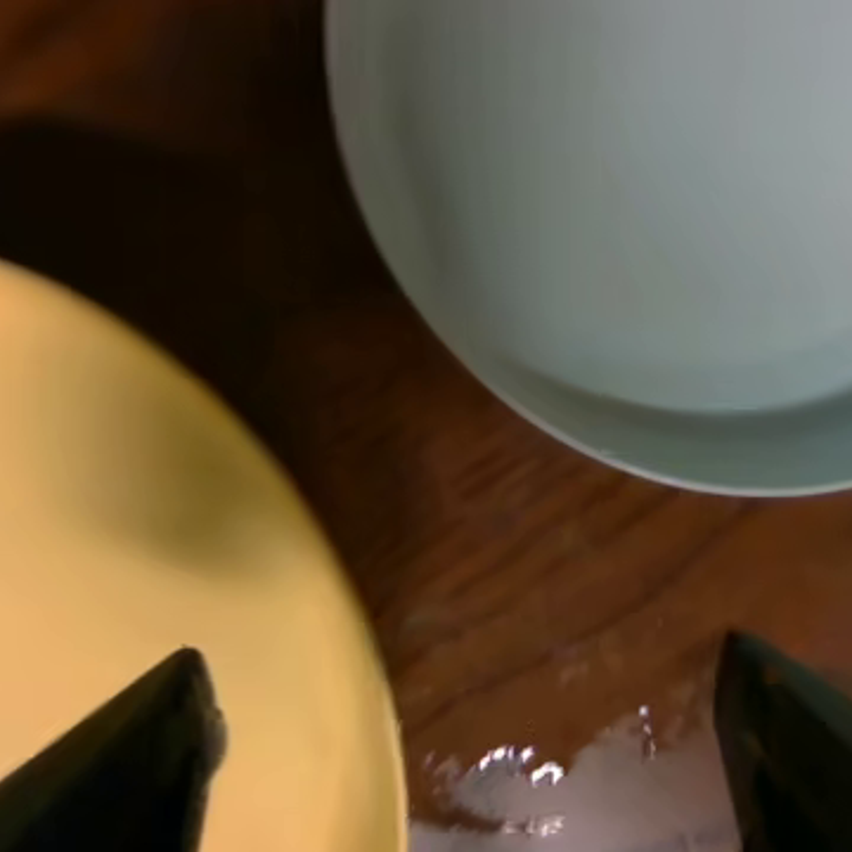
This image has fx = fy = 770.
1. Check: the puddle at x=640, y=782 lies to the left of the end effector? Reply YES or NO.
NO
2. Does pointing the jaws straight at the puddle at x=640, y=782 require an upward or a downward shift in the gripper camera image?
down
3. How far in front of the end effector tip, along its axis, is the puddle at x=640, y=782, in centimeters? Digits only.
6.1
